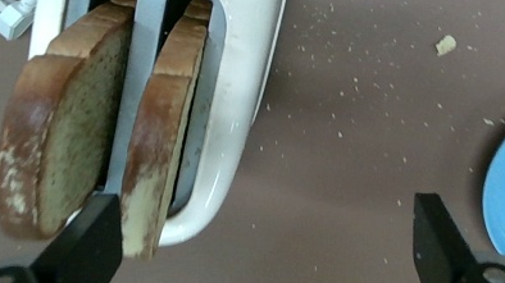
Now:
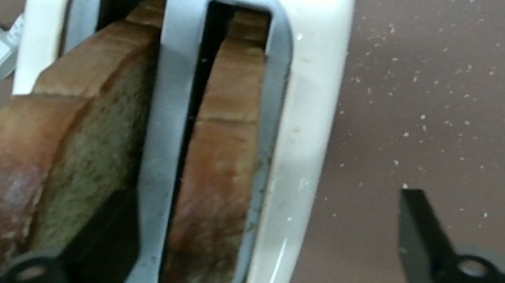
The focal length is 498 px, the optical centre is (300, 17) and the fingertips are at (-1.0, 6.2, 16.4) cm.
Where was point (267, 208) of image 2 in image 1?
[207, 137]
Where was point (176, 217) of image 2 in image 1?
[134, 132]
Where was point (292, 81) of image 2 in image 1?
[225, 50]
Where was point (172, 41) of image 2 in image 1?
[142, 19]
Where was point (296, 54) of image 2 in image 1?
[228, 31]
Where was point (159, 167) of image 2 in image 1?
[132, 107]
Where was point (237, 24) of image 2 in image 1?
[193, 7]
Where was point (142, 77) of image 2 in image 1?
[121, 44]
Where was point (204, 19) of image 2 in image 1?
[165, 4]
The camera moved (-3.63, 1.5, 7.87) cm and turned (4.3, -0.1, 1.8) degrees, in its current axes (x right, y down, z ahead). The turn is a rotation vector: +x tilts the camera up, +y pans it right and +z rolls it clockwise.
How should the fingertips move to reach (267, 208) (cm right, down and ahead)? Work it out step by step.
Same point in image 1: (207, 137)
Lens distortion: small
With the camera's turn undone = (207, 137) rotated by (-4.3, 0.1, -1.8) degrees = (210, 180)
Disparity in x = 210 - 267 = -57 px
Pixels from centre = 210 - 300 = -90 px
Depth = (focal length · move right - pixels from centre · move ahead) / disparity = (498 · (-3.63) - (-90) · 7.87) / (-57) = (-1807.74 - (-708.3)) / (-57) = -1099.44 / (-57) = 19.3 cm
Right of the camera = (x - centre x) · depth / focal length = (267 - 300) · 19.3 / 498 = -1.3 cm
Down from the camera = (y - centre y) · depth / focal length = (208 - 17) · 19.3 / 498 = 7.4 cm
Offset = (right, down, depth) - fingertips = (-1.3, 7.4, 19.3) - (-1.0, 6.2, 16.4) = (-0.3, 1.2, 2.9) cm
Between the fingers? no
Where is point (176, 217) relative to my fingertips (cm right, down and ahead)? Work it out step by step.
Same point in image 1: (134, 132)
Lens distortion: small
With the camera's turn undone = (134, 132) rotated by (-4.3, 0.1, -1.8) degrees = (136, 177)
Disparity in x = 136 - 176 = -40 px
Pixels from centre = 136 - 300 = -164 px
Depth = (focal length · move right - pixels from centre · move ahead) / disparity = (498 · (-3.63) - (-164) · 7.87) / (-40) = (-1807.74 - (-1290.68)) / (-40) = -517.06 / (-40) = 12.9 cm
Right of the camera = (x - centre x) · depth / focal length = (176 - 300) · 12.9 / 498 = -3.2 cm
Down from the camera = (y - centre y) · depth / focal length = (217 - 17) · 12.9 / 498 = 5.2 cm
Offset = (right, down, depth) - fingertips = (-3.2, 5.2, 12.9) - (-1.0, 6.2, 16.4) = (-2.2, -1.0, -3.5) cm
Between the fingers? maybe
